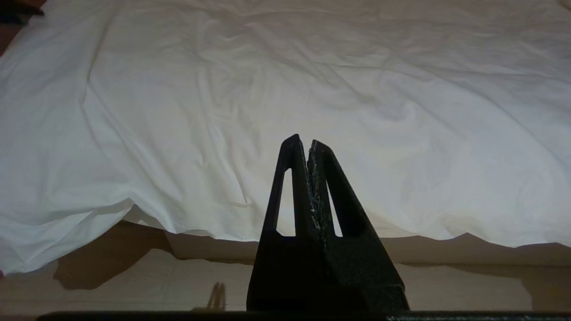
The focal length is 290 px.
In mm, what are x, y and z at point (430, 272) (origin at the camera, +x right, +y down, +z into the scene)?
(407, 313, 813)

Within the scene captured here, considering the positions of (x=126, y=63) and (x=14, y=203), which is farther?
(x=126, y=63)

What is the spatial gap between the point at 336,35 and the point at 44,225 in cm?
57.7

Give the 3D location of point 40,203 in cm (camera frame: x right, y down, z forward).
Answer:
(-33.7, 5.6, 38.9)

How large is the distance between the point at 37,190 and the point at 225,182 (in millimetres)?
253

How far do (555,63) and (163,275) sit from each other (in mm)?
999

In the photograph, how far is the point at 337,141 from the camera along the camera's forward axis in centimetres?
42.0

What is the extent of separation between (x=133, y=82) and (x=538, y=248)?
100.8 cm

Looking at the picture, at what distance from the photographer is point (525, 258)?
78.7 cm

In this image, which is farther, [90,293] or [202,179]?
[90,293]

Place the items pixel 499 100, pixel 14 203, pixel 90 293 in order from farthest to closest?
pixel 90 293 > pixel 499 100 > pixel 14 203

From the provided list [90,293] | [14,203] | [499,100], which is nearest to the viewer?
[14,203]

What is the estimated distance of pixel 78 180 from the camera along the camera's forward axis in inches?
15.99

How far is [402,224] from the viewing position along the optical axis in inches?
18.42

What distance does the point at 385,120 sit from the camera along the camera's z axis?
1.377 feet

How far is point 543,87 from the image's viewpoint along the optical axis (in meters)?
0.45

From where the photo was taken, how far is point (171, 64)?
458mm

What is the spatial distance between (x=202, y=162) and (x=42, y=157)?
0.22 meters

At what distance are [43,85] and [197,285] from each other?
0.58 meters

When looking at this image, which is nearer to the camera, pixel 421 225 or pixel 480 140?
pixel 480 140

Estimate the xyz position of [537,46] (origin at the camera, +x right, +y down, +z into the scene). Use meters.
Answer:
(0.489, -0.228, 0.556)

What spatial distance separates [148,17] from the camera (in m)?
0.57

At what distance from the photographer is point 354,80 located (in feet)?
1.46
